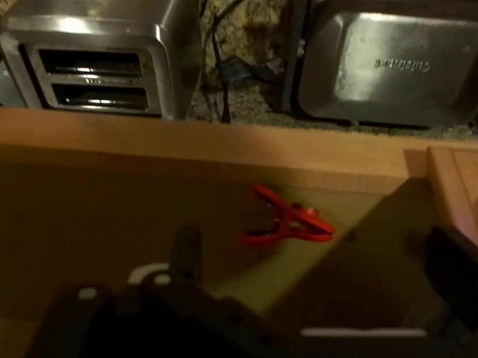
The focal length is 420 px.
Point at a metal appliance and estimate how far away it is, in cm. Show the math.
Location: (101, 55)
Endpoints: (5, 59), (199, 59)
Span in the image = 199 - 5 = 194 px
Real span: about 29.3 cm
Depth = focal length * real span / span in the image = 420 * 29.3 / 194 = 63.4 cm
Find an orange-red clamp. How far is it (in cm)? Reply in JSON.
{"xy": [315, 231], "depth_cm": 30.9}
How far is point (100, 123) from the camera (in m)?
0.307
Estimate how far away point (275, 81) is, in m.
0.707
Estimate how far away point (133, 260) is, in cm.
37.9
